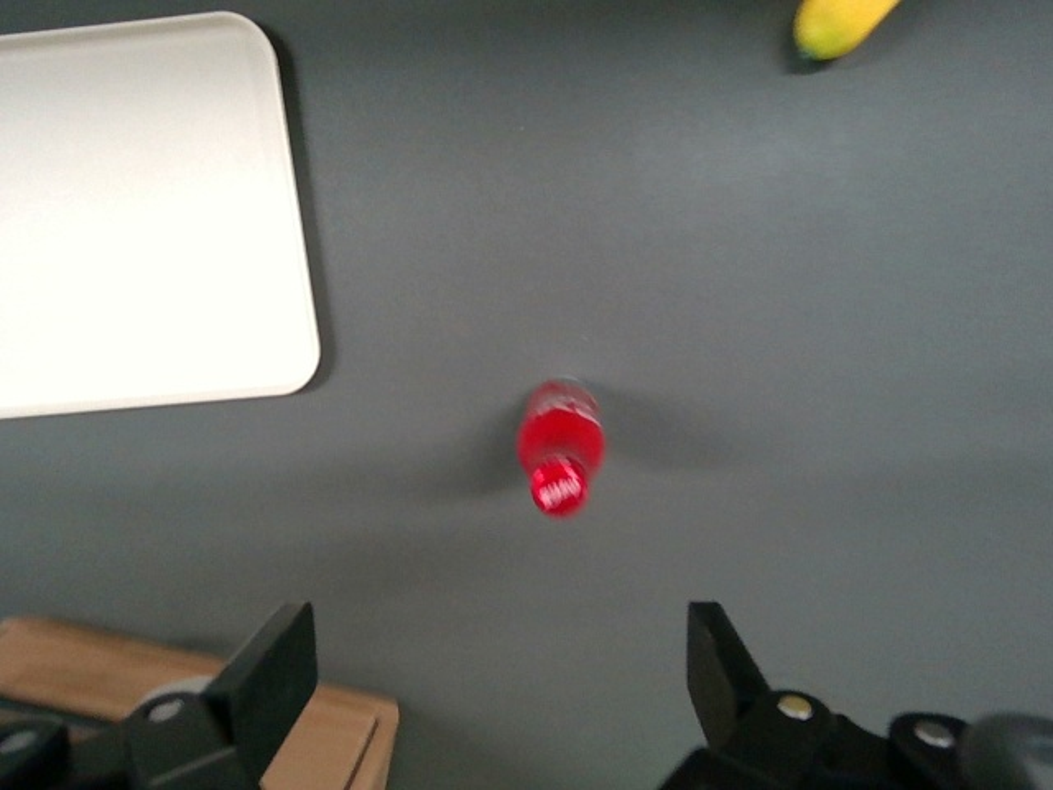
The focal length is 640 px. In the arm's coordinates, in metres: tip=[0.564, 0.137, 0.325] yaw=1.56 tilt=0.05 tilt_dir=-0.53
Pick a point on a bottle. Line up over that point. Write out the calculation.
Bottle: pixel (560, 445)
Where the gripper would land: (527, 429)
Offset right in the image ≈ 0.017 m
Offset up in the image ≈ -0.001 m
Image right, in the arm's axes = (cos(yaw), sin(yaw)) = (cos(1.56), sin(1.56)) = (0.011, 1.000)
Image up, in the arm's axes = (-sin(yaw), cos(yaw)) = (-1.000, 0.011)
Move = offset right × image right + offset up × image up = 0.017 × (0.011, 1.000) + (-0.001) × (-1.000, 0.011) = (0.001, 0.017) m
Goal = tip + move = (0.564, 0.137) + (0.001, 0.017) = (0.565, 0.154) m
Distance to move = √(0.001² + 0.017²) = 0.017 m
Lined up before the move (within 0.02 m)? 0.017 < 0.02, so yes
